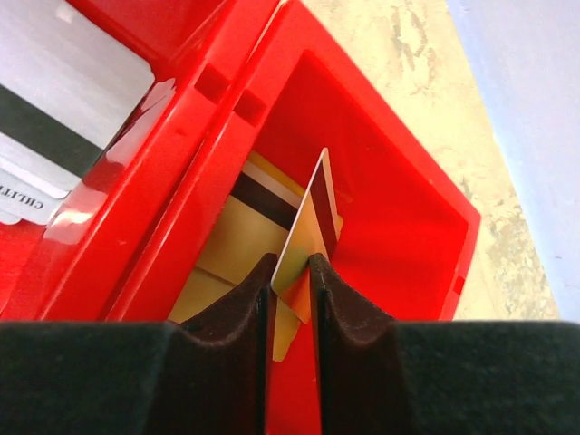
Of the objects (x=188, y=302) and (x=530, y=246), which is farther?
(x=530, y=246)

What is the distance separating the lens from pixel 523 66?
0.273m

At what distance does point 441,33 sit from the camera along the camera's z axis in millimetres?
263

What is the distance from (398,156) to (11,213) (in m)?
0.128

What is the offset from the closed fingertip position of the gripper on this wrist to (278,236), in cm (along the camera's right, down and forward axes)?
(-0.7, -0.9, 2.5)

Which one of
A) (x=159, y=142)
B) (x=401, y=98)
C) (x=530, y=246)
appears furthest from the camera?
(x=530, y=246)

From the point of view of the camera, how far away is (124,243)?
0.233ft

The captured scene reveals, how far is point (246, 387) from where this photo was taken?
6.8 centimetres

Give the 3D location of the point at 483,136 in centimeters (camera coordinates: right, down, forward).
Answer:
(16.1, -7.4, 30.4)

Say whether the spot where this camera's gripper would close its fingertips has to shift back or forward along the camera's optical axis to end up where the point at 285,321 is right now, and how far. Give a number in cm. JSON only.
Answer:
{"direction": "forward", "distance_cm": 3.3}

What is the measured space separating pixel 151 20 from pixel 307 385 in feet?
0.546

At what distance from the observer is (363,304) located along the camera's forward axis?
0.091m

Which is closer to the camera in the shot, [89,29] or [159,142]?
[159,142]

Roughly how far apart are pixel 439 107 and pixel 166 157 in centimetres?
24.3

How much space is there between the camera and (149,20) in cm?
13.1

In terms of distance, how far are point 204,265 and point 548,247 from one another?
0.386m

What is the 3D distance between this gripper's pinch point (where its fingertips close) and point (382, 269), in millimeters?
44

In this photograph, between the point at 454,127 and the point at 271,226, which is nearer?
the point at 271,226

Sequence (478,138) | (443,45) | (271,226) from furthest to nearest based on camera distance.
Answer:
(478,138) → (443,45) → (271,226)

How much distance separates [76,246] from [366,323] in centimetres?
6.0

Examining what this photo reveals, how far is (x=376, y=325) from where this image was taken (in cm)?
7.5

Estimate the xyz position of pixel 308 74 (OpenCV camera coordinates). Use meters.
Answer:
(0.004, -0.043, 0.102)

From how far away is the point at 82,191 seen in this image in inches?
4.02

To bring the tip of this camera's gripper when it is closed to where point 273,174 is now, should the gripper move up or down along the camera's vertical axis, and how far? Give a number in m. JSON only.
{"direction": "up", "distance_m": 0.039}

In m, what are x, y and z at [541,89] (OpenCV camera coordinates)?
(0.193, -0.105, 0.277)

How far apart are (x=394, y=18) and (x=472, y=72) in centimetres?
9.9

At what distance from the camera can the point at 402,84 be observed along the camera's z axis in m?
0.239
